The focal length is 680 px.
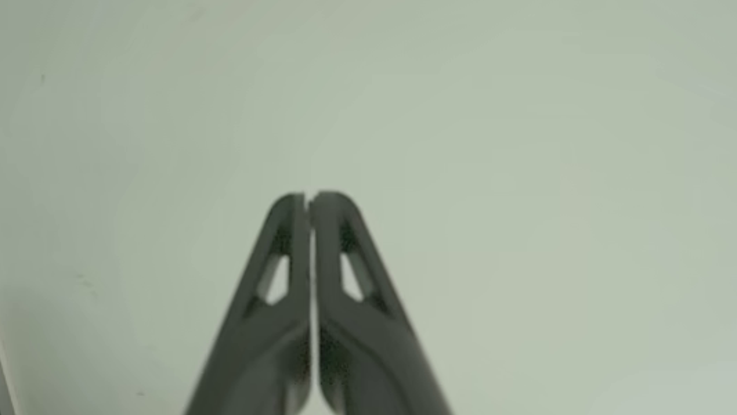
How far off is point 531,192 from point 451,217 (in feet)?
0.312

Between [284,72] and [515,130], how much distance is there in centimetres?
26.2

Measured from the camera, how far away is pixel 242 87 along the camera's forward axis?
716 mm

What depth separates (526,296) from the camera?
0.878 m

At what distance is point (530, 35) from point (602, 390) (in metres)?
0.517

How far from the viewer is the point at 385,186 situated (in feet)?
2.587

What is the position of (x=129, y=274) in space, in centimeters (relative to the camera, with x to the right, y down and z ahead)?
(-30.0, 8.5, 83.5)

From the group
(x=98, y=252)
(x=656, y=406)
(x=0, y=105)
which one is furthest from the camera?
(x=656, y=406)

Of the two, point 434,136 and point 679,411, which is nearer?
point 434,136

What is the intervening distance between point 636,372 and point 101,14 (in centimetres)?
80.6

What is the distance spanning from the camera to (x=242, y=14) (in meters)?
0.674

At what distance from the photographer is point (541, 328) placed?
2.974 ft

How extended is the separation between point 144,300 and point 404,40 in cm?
46.5

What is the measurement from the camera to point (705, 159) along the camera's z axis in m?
0.790

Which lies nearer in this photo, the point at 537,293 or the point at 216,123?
the point at 216,123

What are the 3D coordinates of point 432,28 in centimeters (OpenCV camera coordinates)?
(6.5, -18.5, 69.6)

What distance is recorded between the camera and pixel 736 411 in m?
0.991

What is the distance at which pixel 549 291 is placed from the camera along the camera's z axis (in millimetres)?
877

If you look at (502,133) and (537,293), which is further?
(537,293)

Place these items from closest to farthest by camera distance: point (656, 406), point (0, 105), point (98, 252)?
point (0, 105) < point (98, 252) < point (656, 406)

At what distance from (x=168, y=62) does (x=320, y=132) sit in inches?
7.14

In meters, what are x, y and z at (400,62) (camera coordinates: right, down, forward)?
(0.034, -0.153, 0.713)

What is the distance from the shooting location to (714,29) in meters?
0.713
